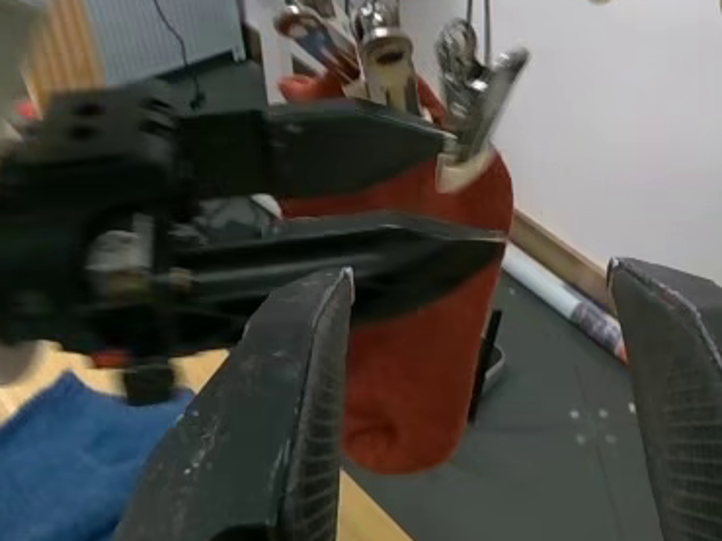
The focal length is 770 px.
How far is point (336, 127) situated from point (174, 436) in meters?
0.130

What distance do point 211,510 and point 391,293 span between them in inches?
4.02

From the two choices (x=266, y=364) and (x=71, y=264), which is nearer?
(x=266, y=364)

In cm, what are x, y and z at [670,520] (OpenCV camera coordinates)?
(3.3, 2.7, 8.2)

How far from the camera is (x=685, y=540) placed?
0.252 feet

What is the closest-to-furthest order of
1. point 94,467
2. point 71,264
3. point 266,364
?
point 266,364
point 71,264
point 94,467

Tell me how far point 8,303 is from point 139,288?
0.028 metres

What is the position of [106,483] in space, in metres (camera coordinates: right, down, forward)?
(-0.116, 0.097, 0.368)

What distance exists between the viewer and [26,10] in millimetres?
127

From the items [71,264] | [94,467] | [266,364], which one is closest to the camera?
[266,364]

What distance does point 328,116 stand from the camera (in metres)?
0.189

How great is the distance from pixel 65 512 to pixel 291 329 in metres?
0.320

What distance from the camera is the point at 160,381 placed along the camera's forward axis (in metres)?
0.177

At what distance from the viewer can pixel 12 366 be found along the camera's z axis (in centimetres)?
17.9

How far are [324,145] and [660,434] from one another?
0.128 meters

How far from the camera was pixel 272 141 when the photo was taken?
0.625ft

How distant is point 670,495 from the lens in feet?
0.266

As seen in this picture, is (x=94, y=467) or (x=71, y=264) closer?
(x=71, y=264)

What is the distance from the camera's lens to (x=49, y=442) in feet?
1.268

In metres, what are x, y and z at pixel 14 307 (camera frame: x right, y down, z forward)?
(-0.070, 0.007, 0.162)

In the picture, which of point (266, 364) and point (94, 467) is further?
point (94, 467)

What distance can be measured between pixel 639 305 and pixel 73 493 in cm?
33.3

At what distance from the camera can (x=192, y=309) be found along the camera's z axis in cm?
16.0
